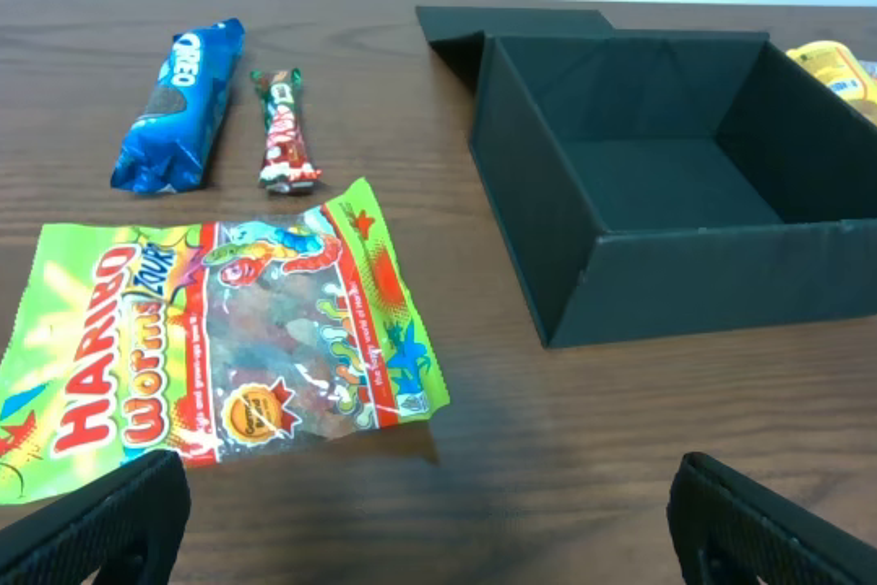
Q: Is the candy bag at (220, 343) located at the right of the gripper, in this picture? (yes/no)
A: no
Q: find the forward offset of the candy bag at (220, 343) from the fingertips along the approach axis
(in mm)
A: The candy bag at (220, 343) is 125 mm ahead.
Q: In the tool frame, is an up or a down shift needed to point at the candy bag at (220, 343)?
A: Move the gripper down.
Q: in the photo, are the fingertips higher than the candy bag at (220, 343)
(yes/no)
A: No.
